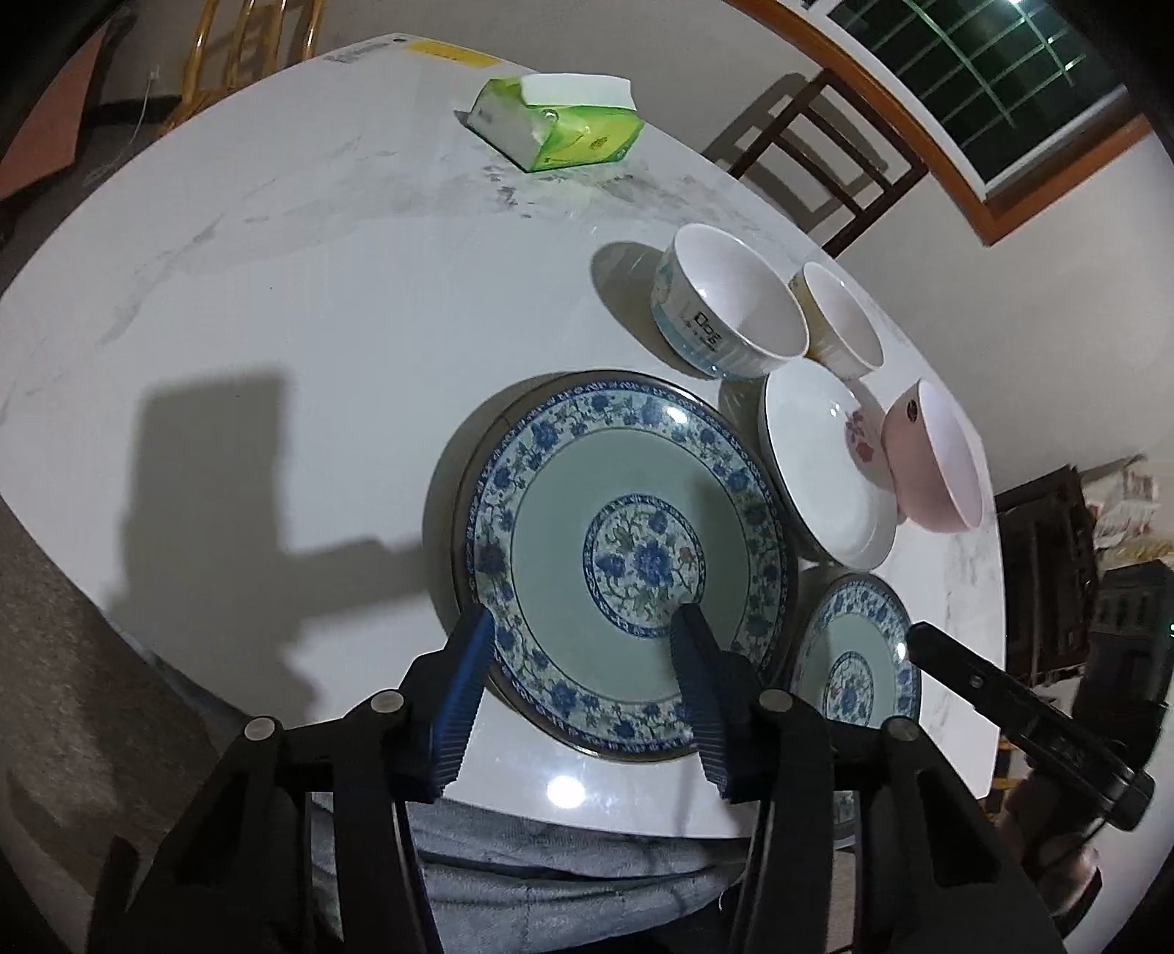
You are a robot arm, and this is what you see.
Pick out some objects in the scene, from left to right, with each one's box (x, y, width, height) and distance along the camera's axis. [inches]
- blue floral plate: [454, 371, 342, 388], 8.8 in
- white blue bowl: [652, 223, 157, 157], 12.4 in
- white plate: [759, 359, 140, 211], 13.2 in
- blue floral plate: [787, 574, 134, 273], 10.8 in
- pink bowl: [882, 379, 100, 154], 11.1 in

